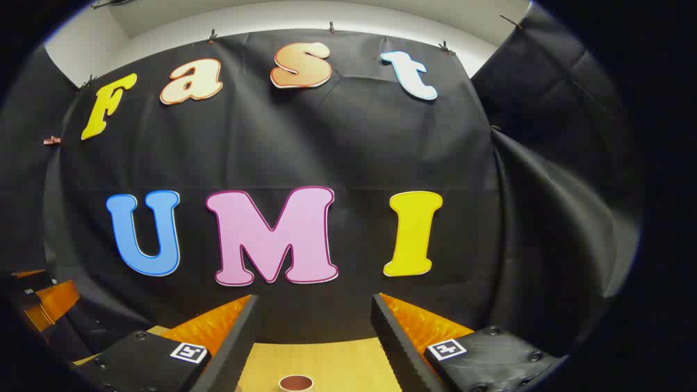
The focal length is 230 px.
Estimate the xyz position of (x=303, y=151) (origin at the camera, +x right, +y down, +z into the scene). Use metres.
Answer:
(-0.127, -0.144, 0.616)

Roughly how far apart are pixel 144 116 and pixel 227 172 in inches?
16.89

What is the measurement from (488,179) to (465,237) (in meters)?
0.293

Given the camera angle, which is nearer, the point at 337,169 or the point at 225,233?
the point at 225,233

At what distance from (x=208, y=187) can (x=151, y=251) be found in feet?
1.018

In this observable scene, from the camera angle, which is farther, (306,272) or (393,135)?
(393,135)

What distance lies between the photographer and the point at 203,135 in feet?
1.757

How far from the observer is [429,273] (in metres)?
0.696

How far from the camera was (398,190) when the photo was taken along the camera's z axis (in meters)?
0.672

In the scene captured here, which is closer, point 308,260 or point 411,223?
point 308,260

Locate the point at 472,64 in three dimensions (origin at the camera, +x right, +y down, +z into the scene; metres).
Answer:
(0.872, -0.963, 1.056)

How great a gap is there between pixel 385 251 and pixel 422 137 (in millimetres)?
443

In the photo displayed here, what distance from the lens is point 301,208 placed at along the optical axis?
1.950 feet

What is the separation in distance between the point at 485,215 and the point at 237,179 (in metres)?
0.896

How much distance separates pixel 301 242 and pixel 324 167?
0.247m

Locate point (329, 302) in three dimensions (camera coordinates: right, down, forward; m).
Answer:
(-0.047, 0.375, 0.617)

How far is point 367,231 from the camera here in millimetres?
645

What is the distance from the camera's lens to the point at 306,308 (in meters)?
0.602

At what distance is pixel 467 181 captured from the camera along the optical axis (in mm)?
755

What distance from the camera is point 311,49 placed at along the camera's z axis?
67.5cm

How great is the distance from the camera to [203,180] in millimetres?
524
